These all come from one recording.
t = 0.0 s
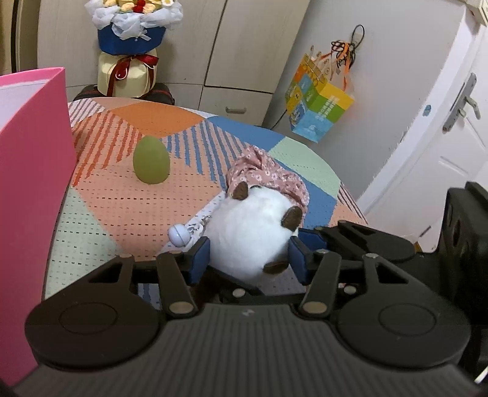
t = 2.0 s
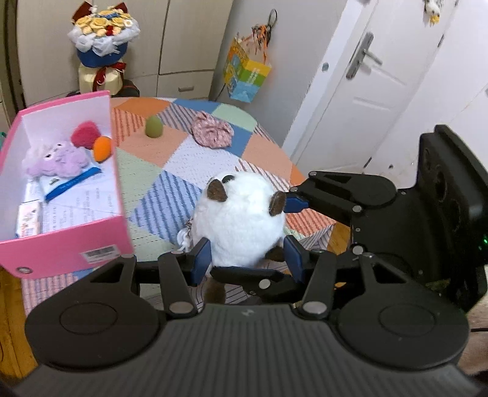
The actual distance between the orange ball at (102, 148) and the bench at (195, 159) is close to 18.8cm.
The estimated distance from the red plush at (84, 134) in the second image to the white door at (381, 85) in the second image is 118.9cm.
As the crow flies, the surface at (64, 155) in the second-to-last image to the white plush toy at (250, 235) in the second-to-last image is 19.0cm.
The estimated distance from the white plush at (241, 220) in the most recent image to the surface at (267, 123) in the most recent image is 88.0cm.
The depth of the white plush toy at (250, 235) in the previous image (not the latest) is 14.4cm.
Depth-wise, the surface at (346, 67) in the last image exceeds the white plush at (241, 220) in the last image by 57.4cm.
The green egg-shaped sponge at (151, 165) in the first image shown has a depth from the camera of 20.8cm.
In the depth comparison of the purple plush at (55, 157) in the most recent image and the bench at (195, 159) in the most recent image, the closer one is the purple plush.
